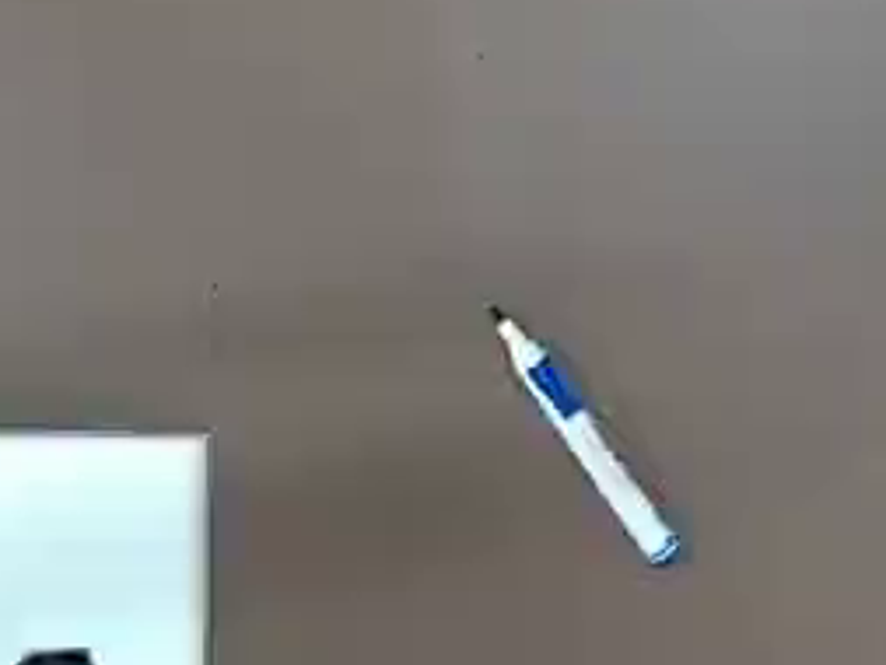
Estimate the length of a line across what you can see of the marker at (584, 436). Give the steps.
True size ~ 13.8 cm
Edges: (493, 305), (670, 561)
Apparent size = sqrt((670 - 493)**2 + (561 - 305)**2) = 311 px
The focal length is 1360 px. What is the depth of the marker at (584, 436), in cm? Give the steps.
Depth = focal length * true size / apparent size = 1360 * 13.8 / 311 = 60.3 cm
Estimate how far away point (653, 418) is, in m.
0.606
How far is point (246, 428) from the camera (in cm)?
60.7
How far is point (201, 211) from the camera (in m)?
0.604
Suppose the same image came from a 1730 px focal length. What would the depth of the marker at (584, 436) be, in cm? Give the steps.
Depth = focal length * true size / apparent size = 1730 * 13.8 / 311 = 76.8 cm
